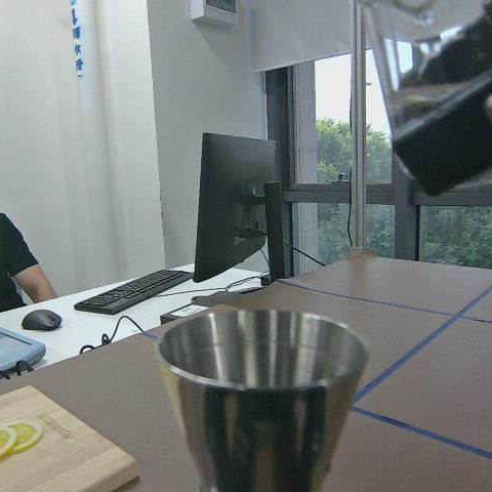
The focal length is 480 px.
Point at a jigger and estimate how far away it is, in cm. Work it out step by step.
Location: (243, 425)
Opposite edges: (171, 401), (352, 401)
Size in pixels = 352 - 171 = 181 px
Actual size ~ 9.1 cm
Distance = focal length * actual size / size in pixels = 480 * 9.1 / 181 = 24.1 cm
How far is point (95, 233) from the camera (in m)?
2.715
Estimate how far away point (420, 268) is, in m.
1.215
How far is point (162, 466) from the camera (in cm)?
46.6
